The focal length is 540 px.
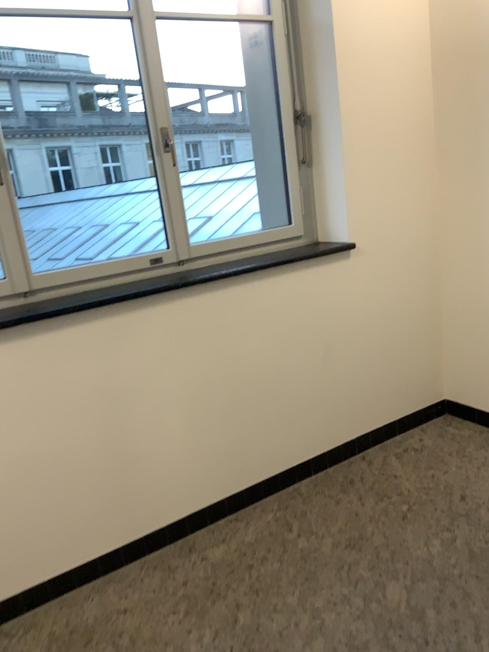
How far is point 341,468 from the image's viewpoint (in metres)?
2.70

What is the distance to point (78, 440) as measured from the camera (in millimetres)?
2045

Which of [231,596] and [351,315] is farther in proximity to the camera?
[351,315]

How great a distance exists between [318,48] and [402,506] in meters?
2.05

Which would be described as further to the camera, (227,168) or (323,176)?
(227,168)

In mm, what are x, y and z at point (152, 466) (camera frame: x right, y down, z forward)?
(-372, 605, 2227)

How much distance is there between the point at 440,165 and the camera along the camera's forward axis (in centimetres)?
281

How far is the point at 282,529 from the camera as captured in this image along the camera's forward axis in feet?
7.53

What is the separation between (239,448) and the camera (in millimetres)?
2447

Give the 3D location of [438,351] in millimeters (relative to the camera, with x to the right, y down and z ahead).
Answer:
(1111, 186, 3094)

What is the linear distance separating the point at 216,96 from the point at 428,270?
2.45 m

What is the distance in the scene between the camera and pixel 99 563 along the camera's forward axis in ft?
7.06

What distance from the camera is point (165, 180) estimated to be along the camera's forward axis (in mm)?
2285

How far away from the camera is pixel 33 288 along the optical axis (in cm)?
207

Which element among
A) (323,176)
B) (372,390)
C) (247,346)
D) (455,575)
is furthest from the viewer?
(372,390)

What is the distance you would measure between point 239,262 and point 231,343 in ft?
1.26

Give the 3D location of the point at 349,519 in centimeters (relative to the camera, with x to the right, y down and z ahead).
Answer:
(45, 86, 231)

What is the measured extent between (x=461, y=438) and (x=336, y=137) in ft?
5.47

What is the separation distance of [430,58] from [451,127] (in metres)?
0.37

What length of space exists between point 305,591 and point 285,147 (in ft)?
6.20

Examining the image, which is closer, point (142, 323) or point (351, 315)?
point (142, 323)

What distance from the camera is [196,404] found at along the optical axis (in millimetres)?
2297

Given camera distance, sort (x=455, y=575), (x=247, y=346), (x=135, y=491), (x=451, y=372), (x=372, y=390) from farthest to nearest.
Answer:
1. (x=451, y=372)
2. (x=372, y=390)
3. (x=247, y=346)
4. (x=135, y=491)
5. (x=455, y=575)
